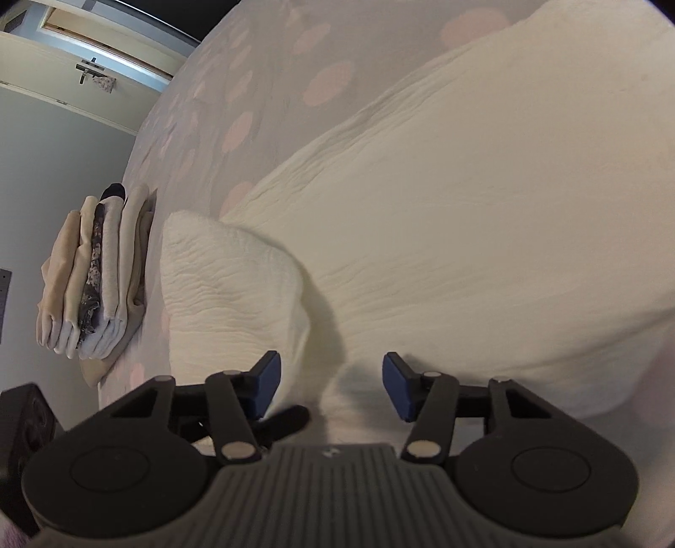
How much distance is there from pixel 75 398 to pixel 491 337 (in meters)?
1.87

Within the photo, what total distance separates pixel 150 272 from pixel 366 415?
46.5 cm

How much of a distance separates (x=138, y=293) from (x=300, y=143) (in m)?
0.39

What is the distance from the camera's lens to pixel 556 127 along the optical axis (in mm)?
145

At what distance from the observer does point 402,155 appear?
0.22m

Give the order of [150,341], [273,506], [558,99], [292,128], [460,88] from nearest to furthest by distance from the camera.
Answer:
[273,506] < [558,99] < [460,88] < [292,128] < [150,341]

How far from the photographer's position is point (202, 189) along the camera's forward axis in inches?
16.80

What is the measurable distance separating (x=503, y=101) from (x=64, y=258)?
64.3 centimetres

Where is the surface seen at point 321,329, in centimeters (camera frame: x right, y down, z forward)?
(-0.7, 3.3, 22.7)

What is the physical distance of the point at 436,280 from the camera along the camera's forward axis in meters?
0.18

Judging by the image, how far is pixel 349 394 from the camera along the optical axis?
0.650 feet

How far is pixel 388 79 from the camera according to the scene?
0.801ft

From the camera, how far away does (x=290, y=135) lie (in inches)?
12.40

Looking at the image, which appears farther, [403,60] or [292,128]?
[292,128]

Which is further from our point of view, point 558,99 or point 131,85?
point 131,85

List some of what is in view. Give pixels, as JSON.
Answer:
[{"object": "pale door", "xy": [52, 69]}]

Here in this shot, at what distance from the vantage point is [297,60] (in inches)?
13.98

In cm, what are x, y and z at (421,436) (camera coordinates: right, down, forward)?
(2.0, 3.4, 6.3)
